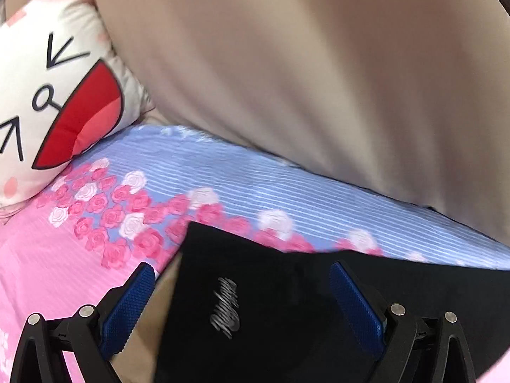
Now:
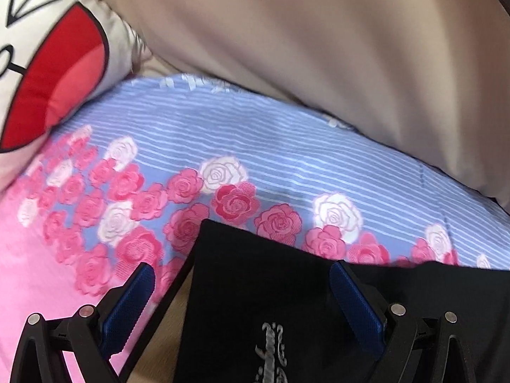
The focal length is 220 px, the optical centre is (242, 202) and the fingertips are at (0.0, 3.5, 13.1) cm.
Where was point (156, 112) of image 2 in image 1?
[158, 154]
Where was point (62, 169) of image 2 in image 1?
[88, 189]
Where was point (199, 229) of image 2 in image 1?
[187, 229]
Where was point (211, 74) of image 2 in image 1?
[198, 126]
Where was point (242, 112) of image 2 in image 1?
[218, 157]
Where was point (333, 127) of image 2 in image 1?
[284, 166]
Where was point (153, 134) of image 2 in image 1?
[157, 170]
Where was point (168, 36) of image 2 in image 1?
[167, 95]
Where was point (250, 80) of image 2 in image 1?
[225, 132]
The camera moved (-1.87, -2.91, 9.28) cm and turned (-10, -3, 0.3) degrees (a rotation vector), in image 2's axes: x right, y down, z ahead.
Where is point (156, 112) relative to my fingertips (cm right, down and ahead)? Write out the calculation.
Match in image 1: (158, 154)
Lens distortion: too large to triangulate
Depth ~ 22.1 cm
Right of the camera ~ -9.9 cm
Down from the camera ~ -10.3 cm
Offset = (right, down, depth) - fingertips = (-9.9, -10.3, 22.1) - (0.0, 3.5, 13.1) = (-9.9, -13.8, 9.0) cm
Is that point where the fingertips would close? no
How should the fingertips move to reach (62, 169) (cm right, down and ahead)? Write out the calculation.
Match in image 1: (88, 189)
Lens distortion: too large to triangulate
Depth ~ 18.0 cm
Right of the camera ~ -20.0 cm
Down from the camera ~ -3.6 cm
Offset = (right, down, depth) - fingertips = (-20.0, -3.6, 18.0) - (0.0, 3.5, 13.1) = (-20.0, -7.1, 4.9) cm
Is that point where the fingertips would close? no
